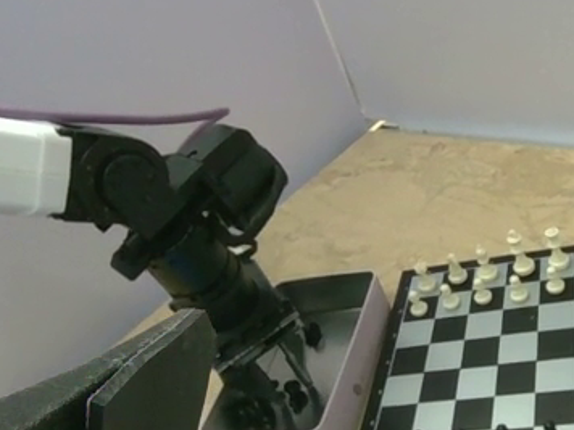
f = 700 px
Could you check if pixel (368, 308) is closer to the camera than 28 centimetres? (yes/no)
no
Which object has the greater depth, pixel (519, 66) or pixel (495, 395)?
pixel (519, 66)
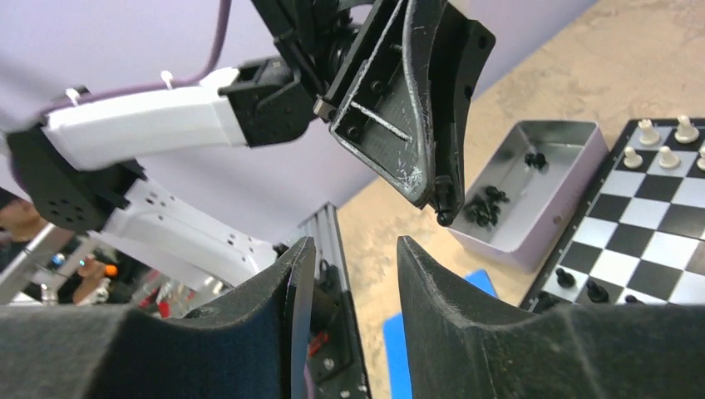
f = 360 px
Could you check if pixel (526, 271) is closer to the camera than 21 centimetres? (yes/no)
no
Which object has the greater depth, pixel (310, 229) or pixel (460, 89)?
pixel (310, 229)
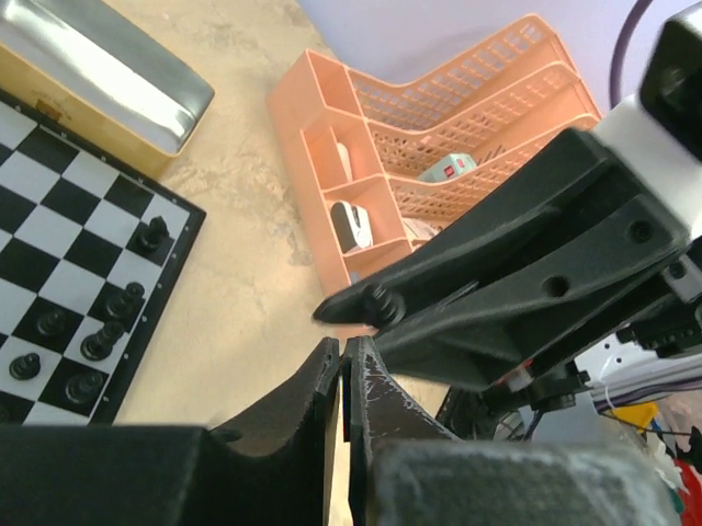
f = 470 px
Could you check if pixel (23, 301) is closer to the camera than 20 centimetres? (yes/no)
no
Which object has the greater depth, pixel (240, 279) or pixel (183, 387)?
pixel (240, 279)
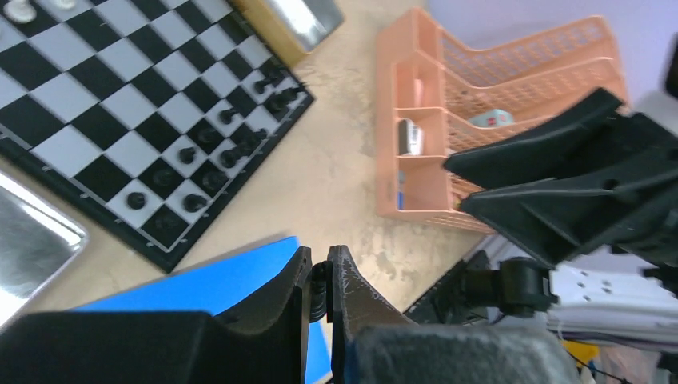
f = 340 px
Could you check if pixel (504, 282) is closer to the camera than 20 centimetres? (yes/no)
no
Which object has the greater depth, pixel (277, 156) or pixel (622, 85)?
pixel (622, 85)
